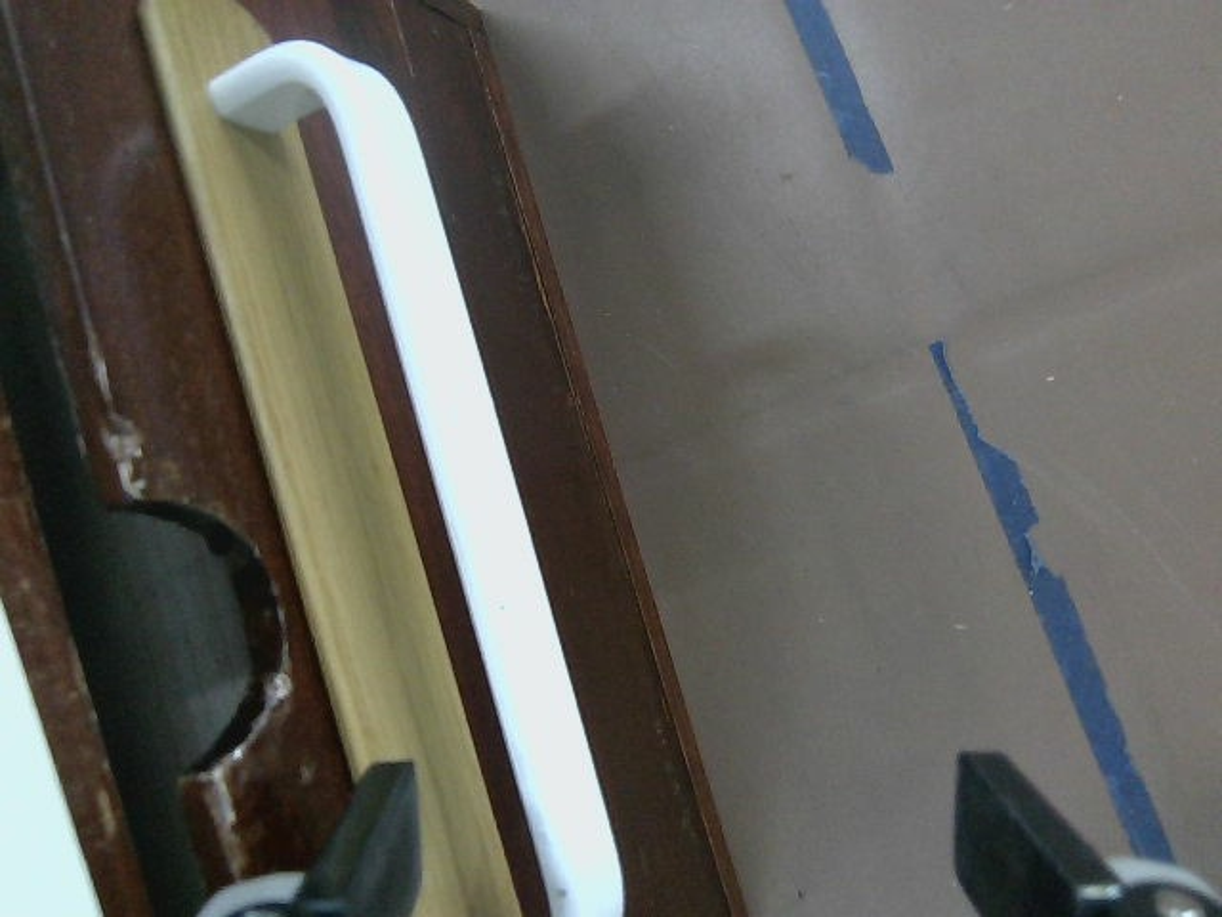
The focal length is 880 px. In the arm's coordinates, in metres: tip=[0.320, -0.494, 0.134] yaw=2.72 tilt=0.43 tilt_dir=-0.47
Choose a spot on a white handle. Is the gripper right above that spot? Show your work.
White handle: at (291, 81)
Spot straight below the gripper: (681, 784)
Gap right in the image ≈ -0.056 m
Gap up in the image ≈ 0.123 m
Image right, in the arm's axes = (cos(yaw), sin(yaw)) = (cos(2.72), sin(2.72)) = (-0.912, 0.409)
Image up, in the arm's axes = (-sin(yaw), cos(yaw)) = (-0.409, -0.912)
Move = gap right * image right + gap up * image up = -0.056 * (-0.912, 0.409) + 0.123 * (-0.409, -0.912) = (0.001, -0.135) m
Target = tip + move = (0.320, -0.494) + (0.001, -0.135) = (0.321, -0.629) m
Distance to move = sqrt(0.001^2 + (-0.135)^2) = 0.135 m
Lined up (within 0.02 m)? 0.135 >= 0.02, so no
